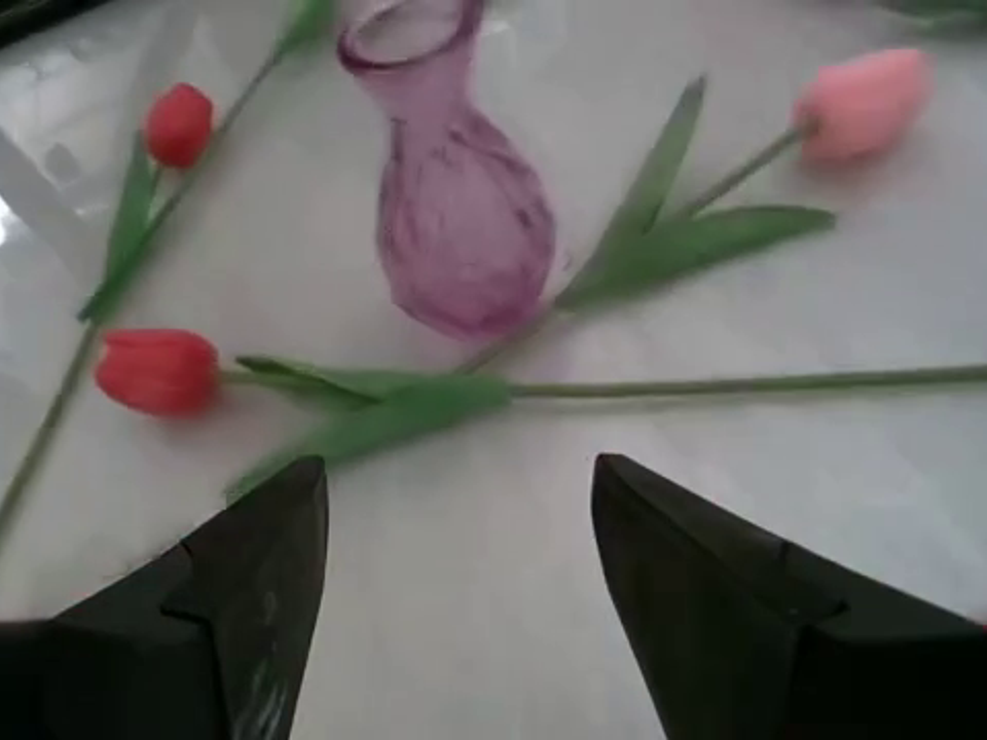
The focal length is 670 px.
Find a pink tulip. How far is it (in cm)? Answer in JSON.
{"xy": [864, 101], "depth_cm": 22.5}
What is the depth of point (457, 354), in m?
0.246
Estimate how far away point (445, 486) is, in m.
0.219
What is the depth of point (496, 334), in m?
0.239
